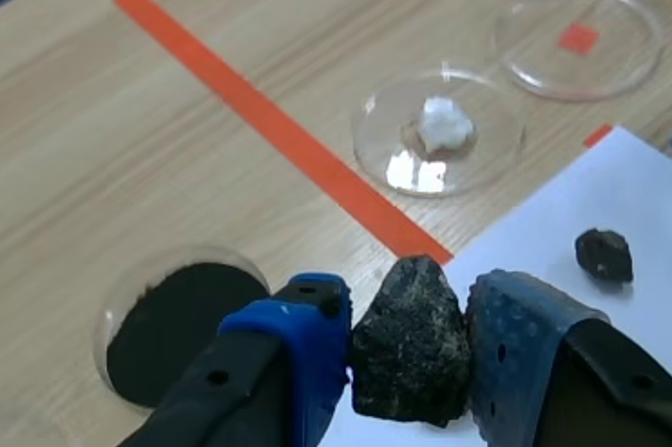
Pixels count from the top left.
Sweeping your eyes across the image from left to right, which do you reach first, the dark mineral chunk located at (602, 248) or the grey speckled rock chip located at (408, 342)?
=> The grey speckled rock chip
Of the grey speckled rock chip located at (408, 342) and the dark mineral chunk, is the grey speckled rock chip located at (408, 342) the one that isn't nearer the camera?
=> No
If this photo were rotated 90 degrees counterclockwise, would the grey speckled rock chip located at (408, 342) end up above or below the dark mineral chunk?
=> Below
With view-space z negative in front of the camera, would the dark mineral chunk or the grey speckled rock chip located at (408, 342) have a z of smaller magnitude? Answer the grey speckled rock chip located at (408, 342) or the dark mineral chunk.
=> The grey speckled rock chip
